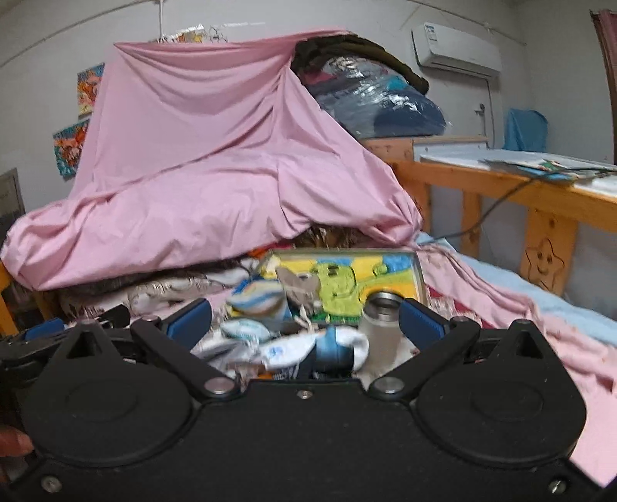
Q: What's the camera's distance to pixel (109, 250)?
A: Its depth is about 20 inches.
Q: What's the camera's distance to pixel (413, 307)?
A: Its depth is about 5 inches.
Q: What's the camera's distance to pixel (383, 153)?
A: Its depth is about 37 inches.
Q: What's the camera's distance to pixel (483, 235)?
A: Its depth is about 23 inches.
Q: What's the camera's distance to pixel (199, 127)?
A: Its depth is about 48 inches.
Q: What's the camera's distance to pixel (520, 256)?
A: Its depth is about 19 inches.
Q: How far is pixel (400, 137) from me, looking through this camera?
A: Estimated at 40 inches.
